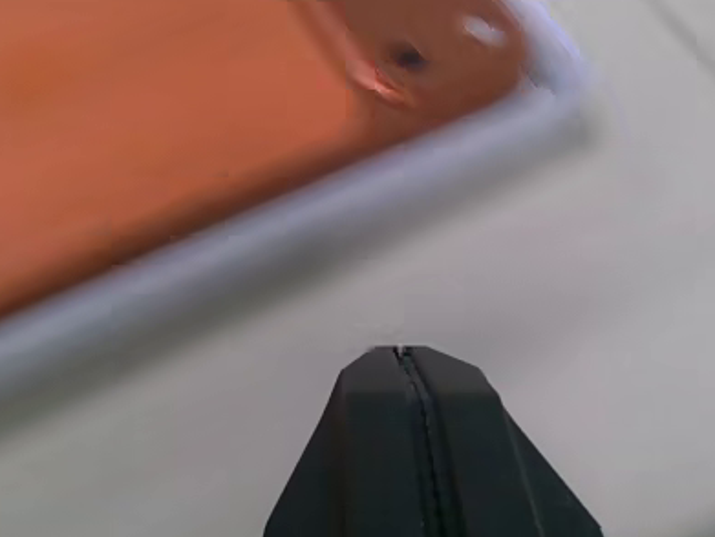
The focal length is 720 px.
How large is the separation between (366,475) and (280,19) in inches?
6.23

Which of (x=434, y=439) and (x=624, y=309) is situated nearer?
(x=434, y=439)

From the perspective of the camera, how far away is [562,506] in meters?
0.066

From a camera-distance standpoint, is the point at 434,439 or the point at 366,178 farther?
the point at 366,178

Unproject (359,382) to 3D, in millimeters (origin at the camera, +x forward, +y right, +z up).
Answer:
(78, 0, -13)

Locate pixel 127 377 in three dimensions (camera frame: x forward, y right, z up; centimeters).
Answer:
(14.9, -4.8, -2.3)

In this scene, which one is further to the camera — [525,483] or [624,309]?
[624,309]

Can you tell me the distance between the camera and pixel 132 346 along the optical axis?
15.2 cm

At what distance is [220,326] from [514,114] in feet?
0.337

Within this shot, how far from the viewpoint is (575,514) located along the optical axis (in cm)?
6.6

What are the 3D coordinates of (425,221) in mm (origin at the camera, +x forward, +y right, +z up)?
(183, 17, 11)

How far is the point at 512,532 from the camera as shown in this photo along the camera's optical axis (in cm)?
6.1

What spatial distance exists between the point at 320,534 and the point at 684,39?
0.224 meters

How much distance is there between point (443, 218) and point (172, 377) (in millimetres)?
78

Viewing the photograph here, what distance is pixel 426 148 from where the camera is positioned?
0.627ft

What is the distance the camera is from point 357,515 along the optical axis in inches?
2.39

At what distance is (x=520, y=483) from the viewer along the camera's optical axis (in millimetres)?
66

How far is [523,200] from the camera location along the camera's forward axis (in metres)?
0.193

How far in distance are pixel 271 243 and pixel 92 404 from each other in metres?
0.054

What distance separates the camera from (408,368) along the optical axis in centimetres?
8.3

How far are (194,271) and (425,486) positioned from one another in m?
0.107
